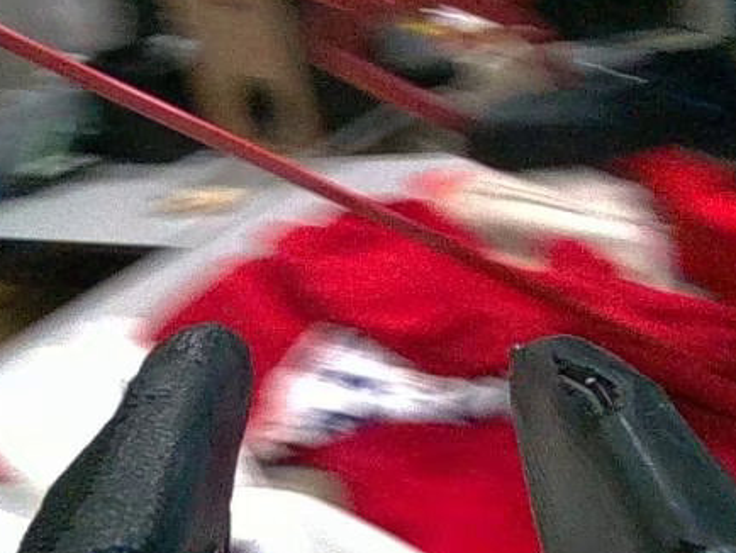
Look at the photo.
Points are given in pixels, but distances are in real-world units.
The distance from pixel column 701, row 457 to pixel column 333, row 533 is 9 in.
Pixel column 333, row 533 has a depth from the camera of 11 in.
From where the picture was taken, pixel column 263, row 297 is about 17 in away.
Looking at pixel column 652, row 311 and pixel column 355, row 453, what sits nearer the lens is pixel column 355, row 453.
As the crow flies, pixel column 652, row 311 to pixel column 438, row 316 is 4 in.
Of pixel column 701, row 457 and pixel column 438, row 316, the camera is farther from pixel column 438, row 316.
From pixel column 263, row 297 to pixel column 216, row 396 it is 14 in.
